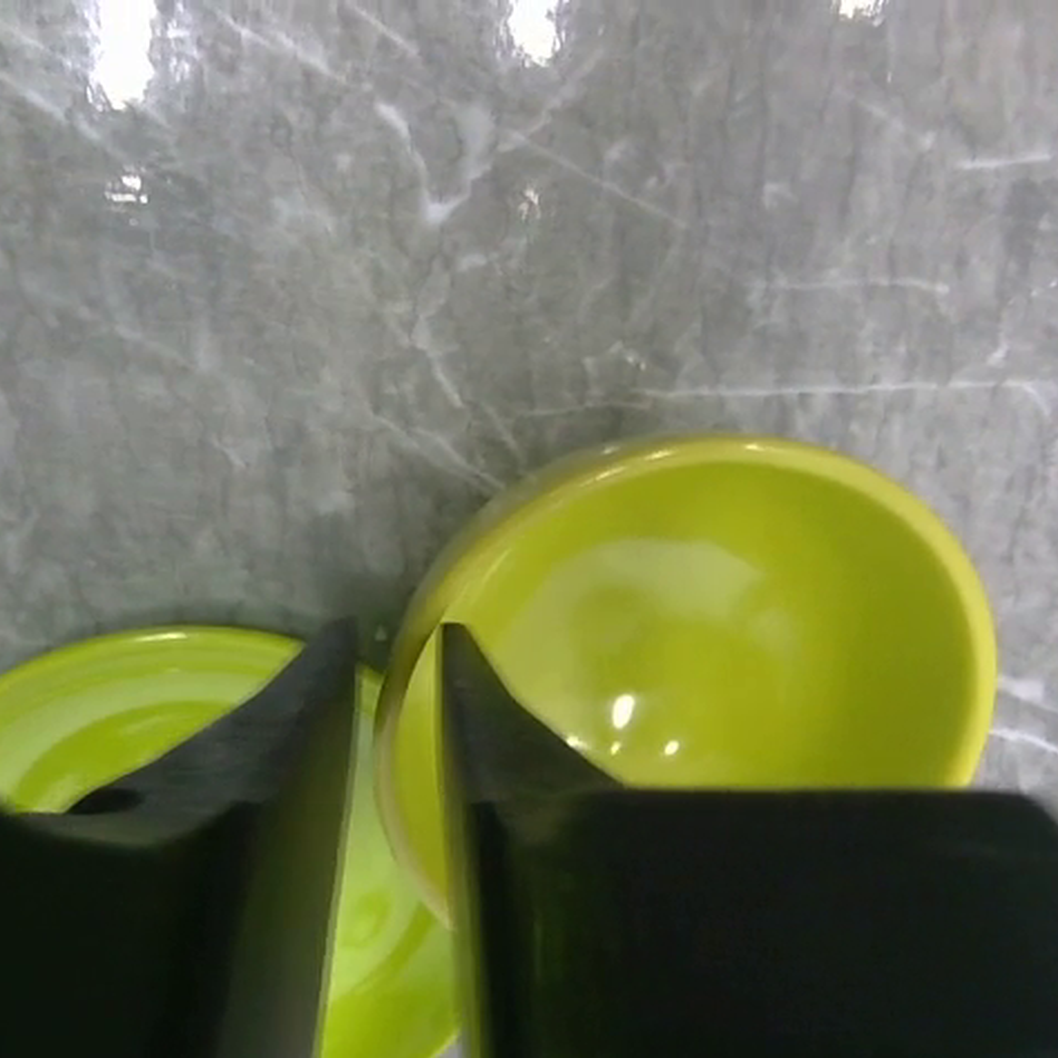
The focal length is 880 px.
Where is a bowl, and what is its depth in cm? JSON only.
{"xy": [724, 612], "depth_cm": 18.4}
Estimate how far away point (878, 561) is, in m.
0.156
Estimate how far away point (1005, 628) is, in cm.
22.2
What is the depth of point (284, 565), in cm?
19.8
